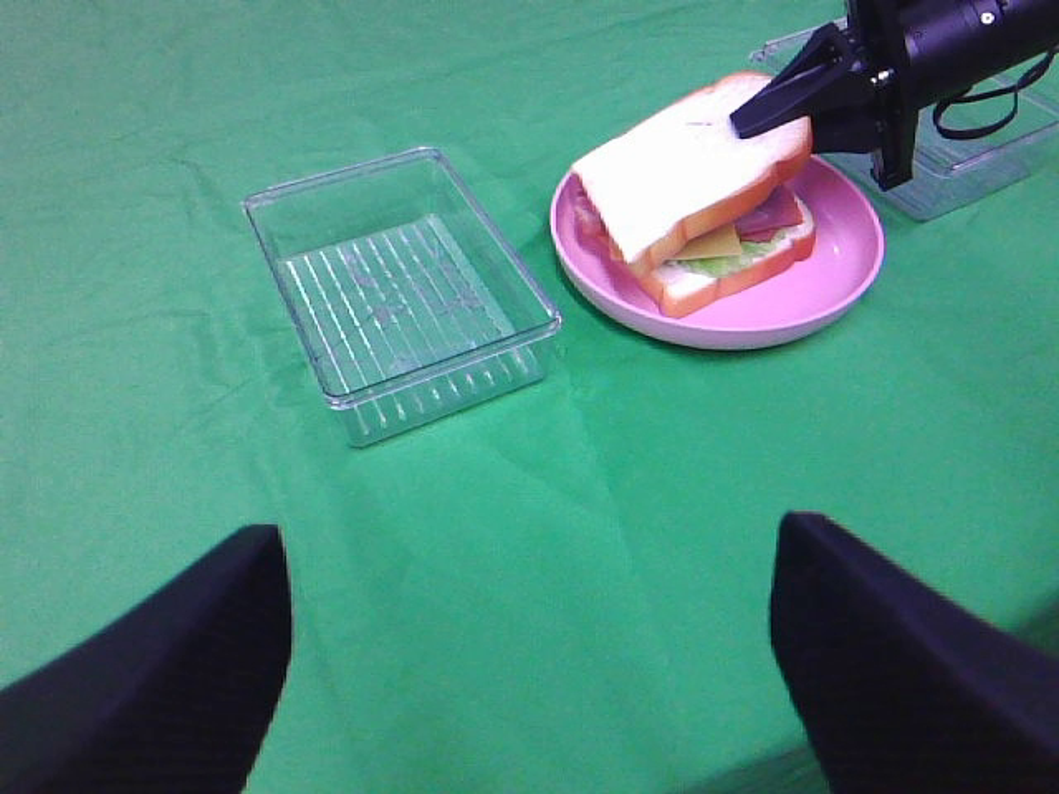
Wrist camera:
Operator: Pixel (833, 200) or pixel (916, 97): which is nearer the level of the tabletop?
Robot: pixel (833, 200)
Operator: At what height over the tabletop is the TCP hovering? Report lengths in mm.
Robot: 251
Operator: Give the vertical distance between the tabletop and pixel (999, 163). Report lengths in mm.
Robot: 32
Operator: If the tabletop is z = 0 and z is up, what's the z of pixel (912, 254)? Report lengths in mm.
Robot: 0
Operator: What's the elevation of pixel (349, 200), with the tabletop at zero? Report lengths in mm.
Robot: 28
